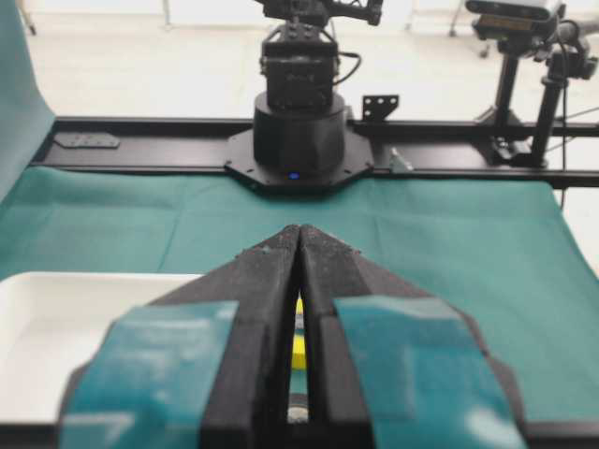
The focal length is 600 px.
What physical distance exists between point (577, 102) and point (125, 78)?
2178mm

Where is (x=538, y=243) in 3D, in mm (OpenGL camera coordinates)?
(283, -27, -702)

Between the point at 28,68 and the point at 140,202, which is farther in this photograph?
the point at 28,68

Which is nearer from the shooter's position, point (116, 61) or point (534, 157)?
point (534, 157)

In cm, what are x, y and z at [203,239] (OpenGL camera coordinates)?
(-10.7, -2.2, -69.3)

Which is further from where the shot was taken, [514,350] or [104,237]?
[104,237]

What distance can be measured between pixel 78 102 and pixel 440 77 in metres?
1.814

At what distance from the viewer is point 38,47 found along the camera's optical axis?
359.1 cm

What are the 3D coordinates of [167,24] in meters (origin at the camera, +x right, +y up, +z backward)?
(-0.858, 1.303, -3.980)

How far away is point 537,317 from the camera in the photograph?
3.87 inches

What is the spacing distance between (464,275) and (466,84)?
309.3cm

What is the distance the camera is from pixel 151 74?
3.163 metres

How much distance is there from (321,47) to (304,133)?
4.25 inches

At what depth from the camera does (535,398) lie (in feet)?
0.414

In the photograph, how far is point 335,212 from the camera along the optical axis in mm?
742

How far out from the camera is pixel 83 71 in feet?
10.443

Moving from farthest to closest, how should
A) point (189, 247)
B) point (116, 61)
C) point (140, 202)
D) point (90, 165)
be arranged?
point (116, 61), point (90, 165), point (140, 202), point (189, 247)

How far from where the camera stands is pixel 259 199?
762 millimetres

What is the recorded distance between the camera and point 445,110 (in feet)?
8.856

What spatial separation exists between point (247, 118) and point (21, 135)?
0.334 m

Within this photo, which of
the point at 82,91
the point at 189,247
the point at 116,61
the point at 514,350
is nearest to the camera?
the point at 514,350

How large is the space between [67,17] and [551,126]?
4.143m

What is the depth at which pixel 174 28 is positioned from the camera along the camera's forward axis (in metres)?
4.038
